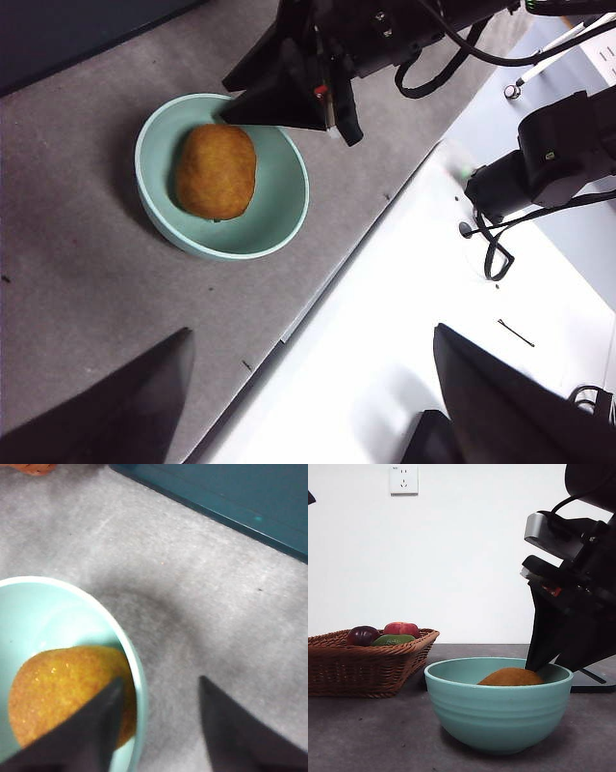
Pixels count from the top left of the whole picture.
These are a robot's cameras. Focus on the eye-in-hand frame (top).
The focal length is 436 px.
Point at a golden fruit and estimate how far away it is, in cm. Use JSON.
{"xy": [216, 172], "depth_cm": 29.3}
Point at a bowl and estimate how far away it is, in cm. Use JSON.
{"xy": [279, 208], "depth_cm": 33.3}
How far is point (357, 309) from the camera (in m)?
0.376
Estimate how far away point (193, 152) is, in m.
0.294
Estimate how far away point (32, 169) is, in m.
0.282
